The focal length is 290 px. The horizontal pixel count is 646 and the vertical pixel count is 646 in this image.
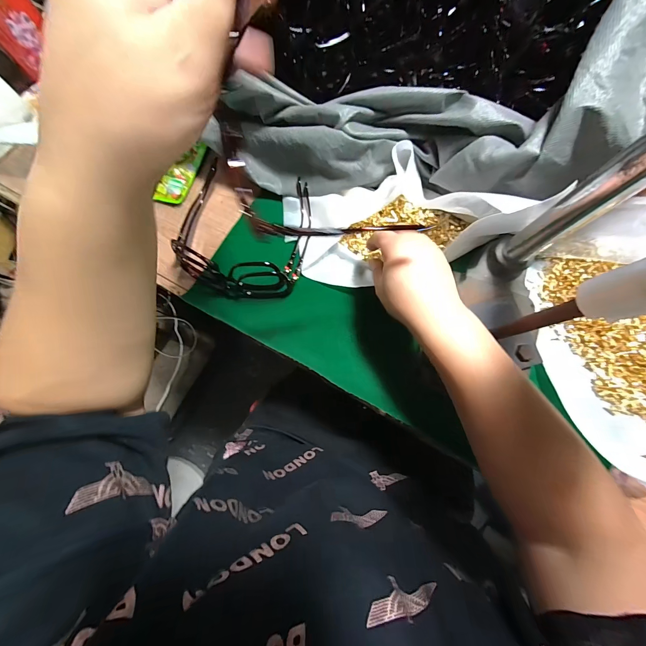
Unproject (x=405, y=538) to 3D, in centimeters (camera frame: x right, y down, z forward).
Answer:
(6.6, 17.3, 23.6)

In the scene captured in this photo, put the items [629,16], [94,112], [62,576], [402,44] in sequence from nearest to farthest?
1. [94,112]
2. [62,576]
3. [629,16]
4. [402,44]

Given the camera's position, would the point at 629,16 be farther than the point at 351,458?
No

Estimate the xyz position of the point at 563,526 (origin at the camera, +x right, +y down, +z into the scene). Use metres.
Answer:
(0.167, 0.141, 0.204)

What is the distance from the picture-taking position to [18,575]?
0.12m

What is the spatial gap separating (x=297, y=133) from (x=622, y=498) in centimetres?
43.0

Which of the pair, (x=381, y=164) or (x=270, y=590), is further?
(x=381, y=164)

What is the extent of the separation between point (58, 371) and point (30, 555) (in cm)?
8.9

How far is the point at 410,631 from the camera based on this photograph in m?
0.18

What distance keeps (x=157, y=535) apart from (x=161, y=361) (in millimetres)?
729

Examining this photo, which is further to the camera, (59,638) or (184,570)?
(184,570)

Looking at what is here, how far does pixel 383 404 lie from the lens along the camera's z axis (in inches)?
12.97

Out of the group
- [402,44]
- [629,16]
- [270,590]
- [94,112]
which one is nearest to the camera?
[94,112]

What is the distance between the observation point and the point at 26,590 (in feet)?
0.40

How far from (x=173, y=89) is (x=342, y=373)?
0.29 m

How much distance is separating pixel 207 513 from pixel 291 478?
0.12 meters

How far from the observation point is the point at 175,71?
0.10m

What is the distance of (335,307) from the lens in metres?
0.35

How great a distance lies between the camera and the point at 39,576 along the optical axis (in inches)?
5.02

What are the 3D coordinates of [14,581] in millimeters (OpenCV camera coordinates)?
(-129, 108, 122)

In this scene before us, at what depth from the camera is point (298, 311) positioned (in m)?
0.35

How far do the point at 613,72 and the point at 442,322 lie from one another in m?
0.23

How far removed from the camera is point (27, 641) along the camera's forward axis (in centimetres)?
11.1
